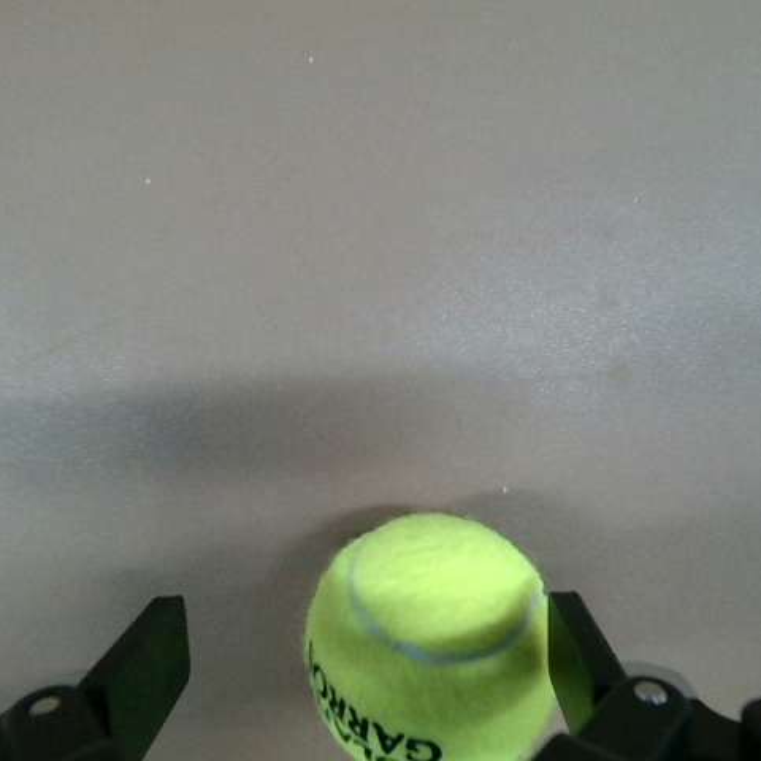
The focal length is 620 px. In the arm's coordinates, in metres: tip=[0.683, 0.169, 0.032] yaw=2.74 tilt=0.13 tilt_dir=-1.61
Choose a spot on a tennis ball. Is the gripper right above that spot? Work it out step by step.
Tennis ball: pixel (427, 619)
Going straight down, the gripper lands at: (367, 606)
Gap right in the picture ≈ 0.016 m
Gap up in the picture ≈ 0.003 m
Picture right, in the arm's axes = (cos(yaw), sin(yaw)) = (cos(2.74), sin(2.74)) = (-0.920, 0.391)
Picture up, in the arm's axes = (-sin(yaw), cos(yaw)) = (-0.391, -0.920)
Move = gap right × picture right + gap up × picture up = 0.016 × (-0.920, 0.391) + 0.003 × (-0.391, -0.920) = (-0.016, 0.003) m
New position = tip + move = (0.683, 0.169) + (-0.016, 0.003) = (0.667, 0.172) m
Distance to move = √((-0.016)² + 0.003²) = 0.016 m
Lined up (within 0.02 m)? 0.016 < 0.02, so yes
